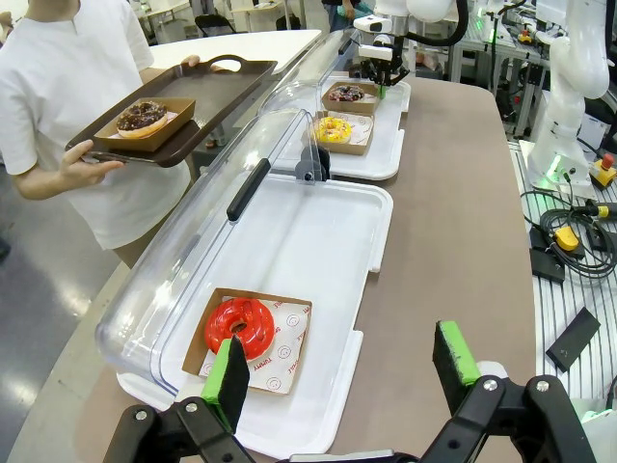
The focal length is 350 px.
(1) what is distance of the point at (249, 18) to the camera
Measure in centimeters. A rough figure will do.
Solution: 351
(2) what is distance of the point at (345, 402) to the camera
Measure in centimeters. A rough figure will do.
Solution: 37
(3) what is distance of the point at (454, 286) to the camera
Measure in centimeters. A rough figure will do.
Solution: 49
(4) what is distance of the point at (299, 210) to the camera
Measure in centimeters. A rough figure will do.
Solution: 60
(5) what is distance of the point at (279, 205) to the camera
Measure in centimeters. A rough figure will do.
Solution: 61
